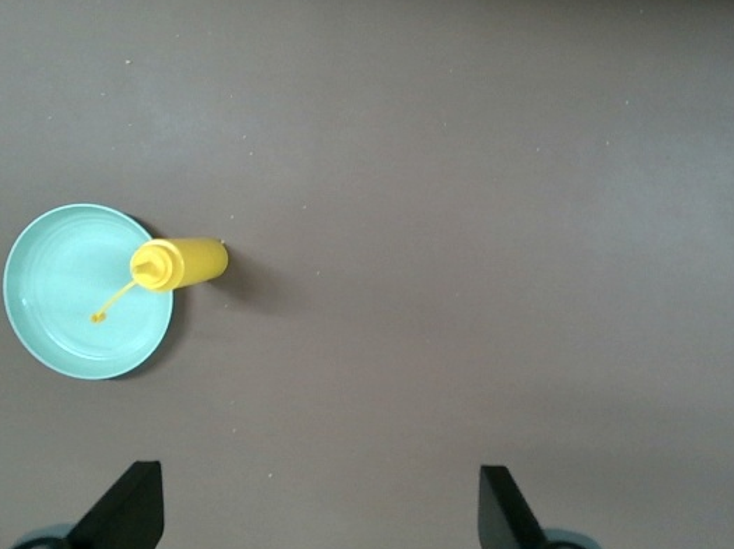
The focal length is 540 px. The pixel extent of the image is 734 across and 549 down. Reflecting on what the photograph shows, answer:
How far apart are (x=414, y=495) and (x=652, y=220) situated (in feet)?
1.323

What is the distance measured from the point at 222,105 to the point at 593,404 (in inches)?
20.76

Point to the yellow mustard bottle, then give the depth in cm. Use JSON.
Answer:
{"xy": [185, 263], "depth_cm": 51.0}

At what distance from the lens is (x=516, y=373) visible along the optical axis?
601 millimetres

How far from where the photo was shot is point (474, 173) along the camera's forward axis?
586 mm

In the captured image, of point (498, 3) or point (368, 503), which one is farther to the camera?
point (368, 503)

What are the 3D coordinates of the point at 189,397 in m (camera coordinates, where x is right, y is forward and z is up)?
(-0.208, 0.626, -0.144)

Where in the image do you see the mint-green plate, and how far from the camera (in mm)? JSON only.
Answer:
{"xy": [65, 306], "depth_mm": 621}

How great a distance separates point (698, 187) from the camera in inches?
22.61

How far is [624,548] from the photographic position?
611 mm

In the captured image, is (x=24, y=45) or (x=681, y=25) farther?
(x=24, y=45)

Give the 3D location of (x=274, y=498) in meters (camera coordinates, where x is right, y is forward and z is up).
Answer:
(-0.109, 0.631, -0.264)

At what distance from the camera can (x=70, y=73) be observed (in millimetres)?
602

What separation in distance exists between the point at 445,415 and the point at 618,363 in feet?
0.652

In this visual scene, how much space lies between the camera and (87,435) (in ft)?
2.091

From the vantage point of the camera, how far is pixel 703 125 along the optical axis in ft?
1.866

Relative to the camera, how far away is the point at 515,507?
0.122 meters

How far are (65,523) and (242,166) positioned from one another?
483 mm
